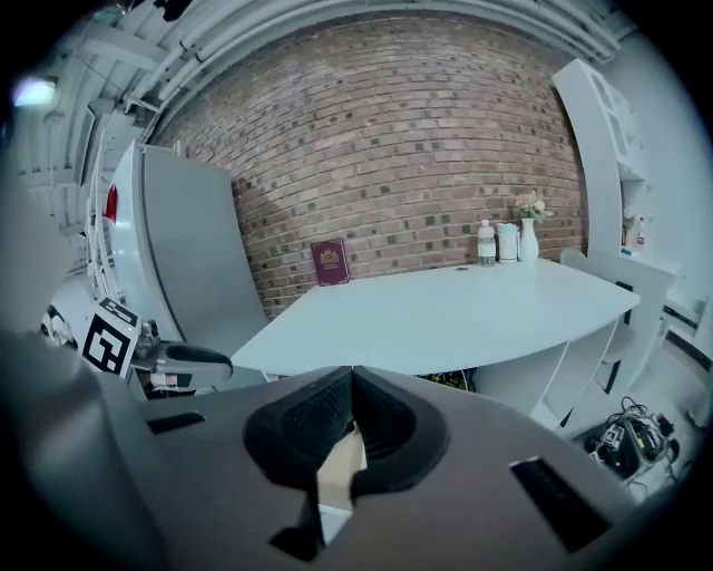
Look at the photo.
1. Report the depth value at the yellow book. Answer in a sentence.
This photo doesn't show any yellow book.
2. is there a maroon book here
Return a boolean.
True
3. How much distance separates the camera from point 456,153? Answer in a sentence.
The camera's distance to point 456,153 comes out to 23.7 inches.
